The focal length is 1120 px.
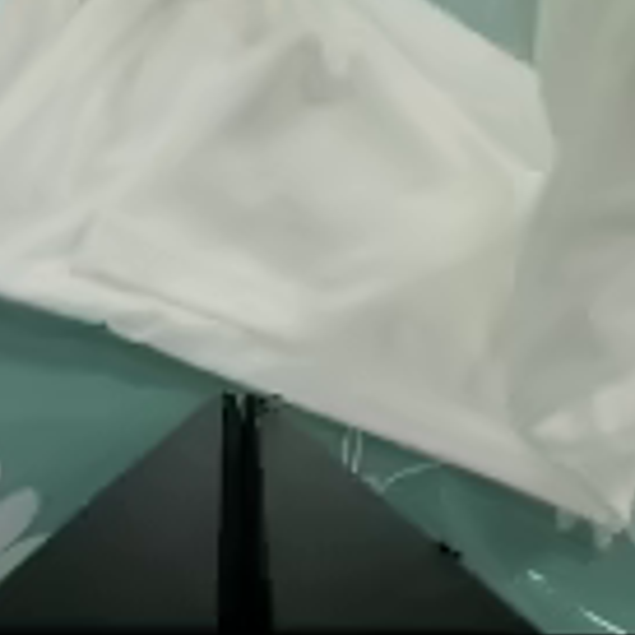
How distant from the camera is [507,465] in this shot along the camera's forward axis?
0.48m

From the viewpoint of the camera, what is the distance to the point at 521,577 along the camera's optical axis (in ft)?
1.57

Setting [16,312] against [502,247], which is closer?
[16,312]

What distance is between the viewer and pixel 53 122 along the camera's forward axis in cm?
40.6

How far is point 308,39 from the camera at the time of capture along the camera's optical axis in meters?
0.45

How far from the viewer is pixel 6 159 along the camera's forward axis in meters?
0.40

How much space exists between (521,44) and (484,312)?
0.12m

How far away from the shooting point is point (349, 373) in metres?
0.45

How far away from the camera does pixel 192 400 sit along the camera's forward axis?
0.42m

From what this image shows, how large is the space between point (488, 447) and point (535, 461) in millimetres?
24

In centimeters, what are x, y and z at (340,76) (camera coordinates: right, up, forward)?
(1.0, 10.0, 45.8)

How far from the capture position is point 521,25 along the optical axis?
0.50 m

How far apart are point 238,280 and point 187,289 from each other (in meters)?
0.02

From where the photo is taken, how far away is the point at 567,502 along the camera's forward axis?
489 millimetres

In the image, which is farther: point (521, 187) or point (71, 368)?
point (521, 187)

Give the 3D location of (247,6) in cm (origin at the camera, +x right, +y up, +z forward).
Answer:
(-2.8, 12.5, 44.1)

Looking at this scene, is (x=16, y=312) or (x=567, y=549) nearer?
(x=16, y=312)

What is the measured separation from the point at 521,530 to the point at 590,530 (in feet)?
0.12

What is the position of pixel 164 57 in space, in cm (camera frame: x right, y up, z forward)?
(-5.9, 10.1, 42.6)

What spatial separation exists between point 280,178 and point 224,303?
5.6cm

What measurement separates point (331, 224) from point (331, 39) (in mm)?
77
